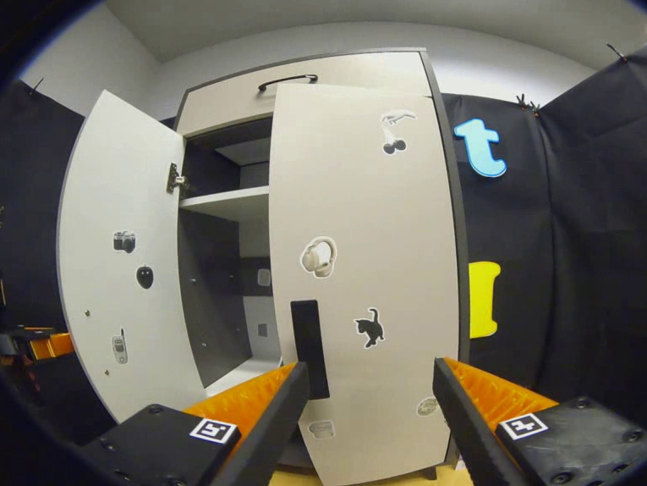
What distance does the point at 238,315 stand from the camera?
27.20 inches

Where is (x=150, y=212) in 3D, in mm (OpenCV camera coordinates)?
(-299, -56, 397)

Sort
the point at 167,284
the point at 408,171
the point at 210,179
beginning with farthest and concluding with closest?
the point at 210,179 → the point at 167,284 → the point at 408,171

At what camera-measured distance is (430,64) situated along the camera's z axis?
0.40 m

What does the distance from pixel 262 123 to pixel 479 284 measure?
924 millimetres

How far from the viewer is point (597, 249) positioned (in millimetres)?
595

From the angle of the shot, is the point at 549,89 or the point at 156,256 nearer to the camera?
the point at 156,256

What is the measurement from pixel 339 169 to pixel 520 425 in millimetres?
369

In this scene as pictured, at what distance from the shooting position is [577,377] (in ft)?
1.94

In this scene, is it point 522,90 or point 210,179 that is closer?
point 210,179

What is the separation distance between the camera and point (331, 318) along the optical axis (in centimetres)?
35.5

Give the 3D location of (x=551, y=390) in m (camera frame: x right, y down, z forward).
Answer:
(0.976, 0.770, 0.720)

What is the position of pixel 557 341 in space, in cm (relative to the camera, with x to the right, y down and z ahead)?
(96.2, 48.6, 76.2)

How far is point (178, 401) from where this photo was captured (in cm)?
36.8

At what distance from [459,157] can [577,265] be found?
26.90 inches

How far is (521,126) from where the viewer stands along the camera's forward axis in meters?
0.89

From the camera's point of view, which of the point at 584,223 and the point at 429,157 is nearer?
the point at 429,157

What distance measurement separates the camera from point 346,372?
1.155ft

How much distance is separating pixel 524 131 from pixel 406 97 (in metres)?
0.94

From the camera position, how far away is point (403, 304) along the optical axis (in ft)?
1.18

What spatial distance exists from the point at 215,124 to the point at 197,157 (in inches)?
4.40

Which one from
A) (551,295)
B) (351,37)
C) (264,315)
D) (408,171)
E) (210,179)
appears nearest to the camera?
(408,171)

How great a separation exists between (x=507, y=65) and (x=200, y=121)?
161.5cm
